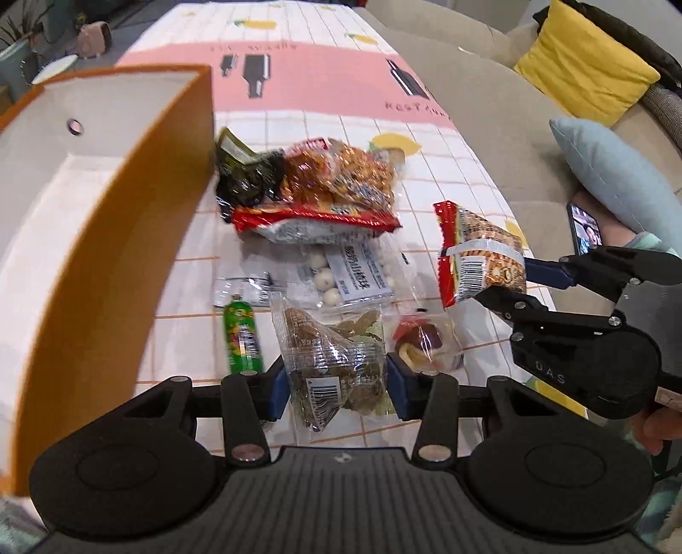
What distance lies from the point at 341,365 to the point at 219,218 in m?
0.189

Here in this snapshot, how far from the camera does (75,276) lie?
0.337ft

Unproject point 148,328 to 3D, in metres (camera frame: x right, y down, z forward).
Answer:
(-0.138, 0.031, 0.194)

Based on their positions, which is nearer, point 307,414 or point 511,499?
point 511,499

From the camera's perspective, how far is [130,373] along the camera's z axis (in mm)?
170

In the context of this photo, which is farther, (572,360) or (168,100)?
(168,100)

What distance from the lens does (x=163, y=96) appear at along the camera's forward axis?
205 mm

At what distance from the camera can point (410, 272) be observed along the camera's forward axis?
0.277m

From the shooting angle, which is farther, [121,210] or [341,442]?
[341,442]

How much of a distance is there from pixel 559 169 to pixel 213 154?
0.586 metres

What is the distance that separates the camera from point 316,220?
19.7 cm

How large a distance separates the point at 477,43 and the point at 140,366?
1250 mm

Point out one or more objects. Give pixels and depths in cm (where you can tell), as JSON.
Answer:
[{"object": "yellow cushion", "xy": [584, 64]}, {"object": "checked tablecloth", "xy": [324, 85], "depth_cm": 40.7}, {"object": "open orange box", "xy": [111, 222], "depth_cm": 12.6}, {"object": "blue cushion", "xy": [614, 179]}, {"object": "small red candy bag", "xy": [422, 341]}, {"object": "green tube", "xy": [243, 337], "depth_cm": 19.6}]

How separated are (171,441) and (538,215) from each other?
481mm

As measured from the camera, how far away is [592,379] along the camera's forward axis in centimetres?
10.8

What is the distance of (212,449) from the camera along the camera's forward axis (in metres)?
0.175

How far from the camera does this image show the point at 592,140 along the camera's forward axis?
362 millimetres

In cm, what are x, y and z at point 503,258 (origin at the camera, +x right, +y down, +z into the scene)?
(10.5, -1.7, 19.0)
